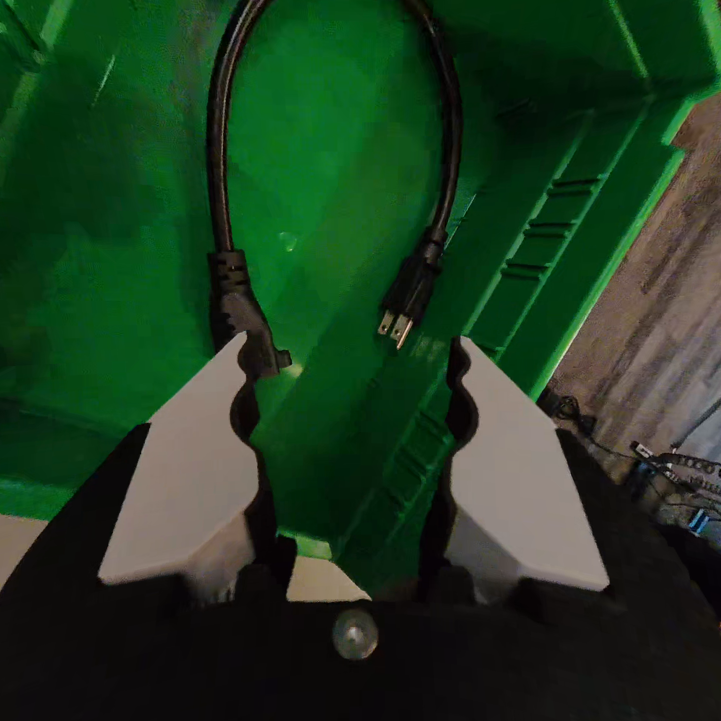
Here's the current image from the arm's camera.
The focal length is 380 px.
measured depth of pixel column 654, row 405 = 199.1 cm.
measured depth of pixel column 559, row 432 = 8.8 cm.
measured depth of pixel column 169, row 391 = 19.7 cm.
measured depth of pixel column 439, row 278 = 24.0 cm.
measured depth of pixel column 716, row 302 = 194.0 cm.
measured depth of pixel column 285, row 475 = 24.5 cm.
